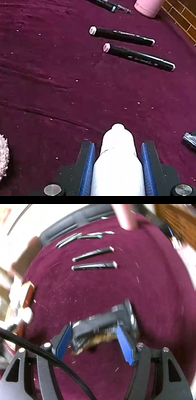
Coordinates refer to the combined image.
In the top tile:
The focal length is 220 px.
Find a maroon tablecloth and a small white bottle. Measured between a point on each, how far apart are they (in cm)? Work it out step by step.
Maroon tablecloth: at (43, 72), depth ≈ 25.5 cm
Small white bottle: at (117, 183), depth ≈ 8.1 cm
Offset in the image plane ≈ 10.6 cm
Depth offset = 25.5 − 8.1 = 17.4 cm
Distance = √(offset in the image plane² + depth offset²) = √(10.6² + 17.4²) = 20.4 cm
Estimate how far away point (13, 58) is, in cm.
24.6
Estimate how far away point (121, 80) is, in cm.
31.6
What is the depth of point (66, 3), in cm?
41.4
